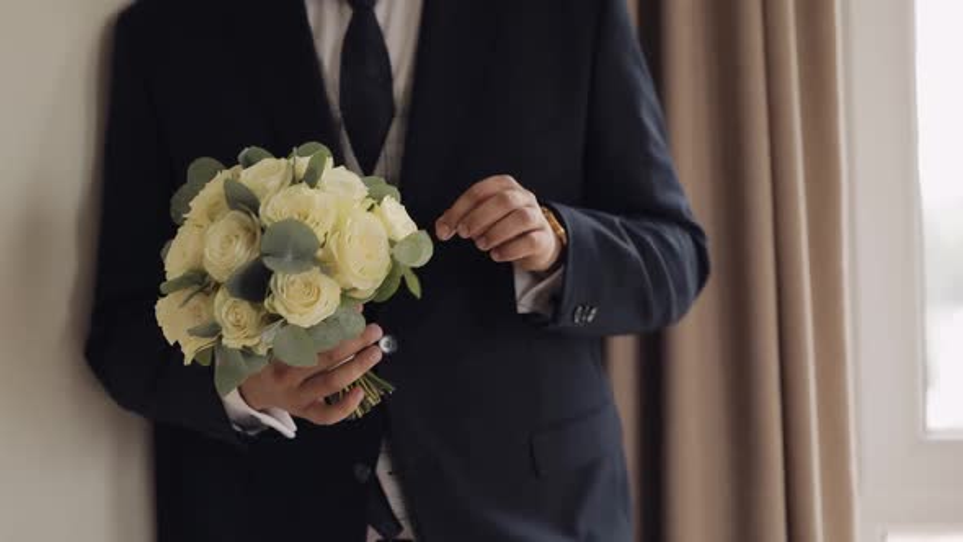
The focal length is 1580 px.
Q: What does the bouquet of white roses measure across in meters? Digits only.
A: 0.25
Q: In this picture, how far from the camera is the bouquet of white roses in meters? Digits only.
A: 1.34
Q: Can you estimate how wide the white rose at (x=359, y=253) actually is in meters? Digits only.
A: 0.08
